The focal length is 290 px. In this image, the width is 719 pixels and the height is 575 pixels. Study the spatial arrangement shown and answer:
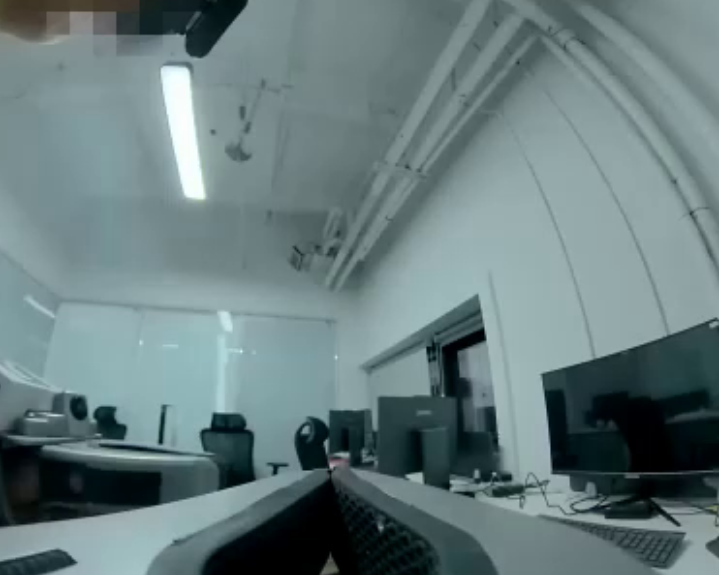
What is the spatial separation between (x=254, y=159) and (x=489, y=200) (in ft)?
7.91

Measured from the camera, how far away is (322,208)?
3.70 m

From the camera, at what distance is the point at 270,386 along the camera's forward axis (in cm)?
310.4

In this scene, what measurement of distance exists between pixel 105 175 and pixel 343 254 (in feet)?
10.07

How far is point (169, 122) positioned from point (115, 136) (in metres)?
1.50

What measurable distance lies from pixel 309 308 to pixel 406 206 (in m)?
1.72

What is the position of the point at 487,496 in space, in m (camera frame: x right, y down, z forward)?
(0.537, 0.821, 0.960)

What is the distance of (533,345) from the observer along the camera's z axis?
126.6 cm

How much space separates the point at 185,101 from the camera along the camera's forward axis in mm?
1547

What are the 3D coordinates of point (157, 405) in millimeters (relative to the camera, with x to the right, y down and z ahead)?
(-2188, 1244, 2574)

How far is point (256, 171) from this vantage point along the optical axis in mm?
3114

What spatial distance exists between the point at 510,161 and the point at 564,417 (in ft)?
4.45

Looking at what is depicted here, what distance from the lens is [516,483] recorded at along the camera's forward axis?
3.356 ft

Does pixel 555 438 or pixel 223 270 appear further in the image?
pixel 223 270

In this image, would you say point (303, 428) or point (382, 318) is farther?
point (382, 318)

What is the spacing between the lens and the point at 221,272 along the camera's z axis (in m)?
3.45

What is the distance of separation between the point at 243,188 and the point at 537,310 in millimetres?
3282

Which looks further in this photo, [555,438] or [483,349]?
[483,349]

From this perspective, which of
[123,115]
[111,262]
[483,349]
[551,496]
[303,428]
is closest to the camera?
[551,496]

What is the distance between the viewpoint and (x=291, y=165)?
10.043 ft

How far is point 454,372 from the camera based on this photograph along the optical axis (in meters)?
2.20

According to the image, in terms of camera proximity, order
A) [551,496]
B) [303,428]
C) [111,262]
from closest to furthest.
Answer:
[551,496] → [303,428] → [111,262]

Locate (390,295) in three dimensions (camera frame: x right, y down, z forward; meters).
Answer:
(0.309, 0.074, 2.900)
